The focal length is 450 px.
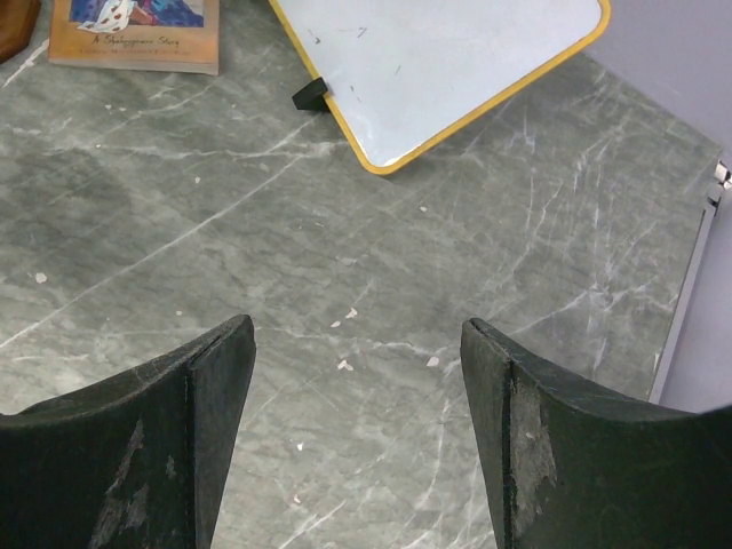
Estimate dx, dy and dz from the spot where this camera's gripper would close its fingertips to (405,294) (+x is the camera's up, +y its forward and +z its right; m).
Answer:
(-0.003, 0.228, 0.029)

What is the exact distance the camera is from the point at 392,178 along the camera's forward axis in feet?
1.315

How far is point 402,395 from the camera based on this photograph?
0.356 meters

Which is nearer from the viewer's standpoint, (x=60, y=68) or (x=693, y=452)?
(x=693, y=452)

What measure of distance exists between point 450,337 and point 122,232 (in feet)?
0.887

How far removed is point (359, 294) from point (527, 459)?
0.923ft

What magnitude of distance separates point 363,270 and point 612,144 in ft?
1.006

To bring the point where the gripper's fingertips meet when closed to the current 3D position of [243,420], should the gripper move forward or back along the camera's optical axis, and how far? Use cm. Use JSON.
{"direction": "forward", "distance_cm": 17.6}

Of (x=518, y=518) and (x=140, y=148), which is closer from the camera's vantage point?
(x=518, y=518)

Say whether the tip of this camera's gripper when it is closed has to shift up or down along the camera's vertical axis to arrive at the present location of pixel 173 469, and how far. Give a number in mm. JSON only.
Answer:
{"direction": "down", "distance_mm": 22}

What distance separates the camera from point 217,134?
1.227ft

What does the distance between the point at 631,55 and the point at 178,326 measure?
0.517 meters

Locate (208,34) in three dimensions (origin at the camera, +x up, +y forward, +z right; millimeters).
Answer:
(202, 381, -142)

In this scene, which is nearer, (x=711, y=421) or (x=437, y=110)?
(x=711, y=421)

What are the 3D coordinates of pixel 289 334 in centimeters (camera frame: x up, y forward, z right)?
(-4.9, 34.8, -6.5)

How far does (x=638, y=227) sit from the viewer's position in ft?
1.479

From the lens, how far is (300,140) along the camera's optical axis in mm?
390

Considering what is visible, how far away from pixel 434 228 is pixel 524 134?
146 mm

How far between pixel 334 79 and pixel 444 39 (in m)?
0.094

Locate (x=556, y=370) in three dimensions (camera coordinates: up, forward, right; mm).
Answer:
(-22, 99, 40)

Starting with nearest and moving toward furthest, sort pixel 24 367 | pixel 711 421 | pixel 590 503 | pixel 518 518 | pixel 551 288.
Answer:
pixel 711 421, pixel 590 503, pixel 518 518, pixel 24 367, pixel 551 288

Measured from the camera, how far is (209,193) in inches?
14.19

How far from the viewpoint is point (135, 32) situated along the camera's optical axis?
371 mm

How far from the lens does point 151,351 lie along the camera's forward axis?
12.71 inches

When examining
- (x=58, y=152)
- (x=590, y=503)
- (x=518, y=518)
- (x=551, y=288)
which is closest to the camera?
(x=590, y=503)

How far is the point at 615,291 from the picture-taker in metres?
0.426

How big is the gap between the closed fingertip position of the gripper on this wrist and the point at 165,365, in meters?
0.068
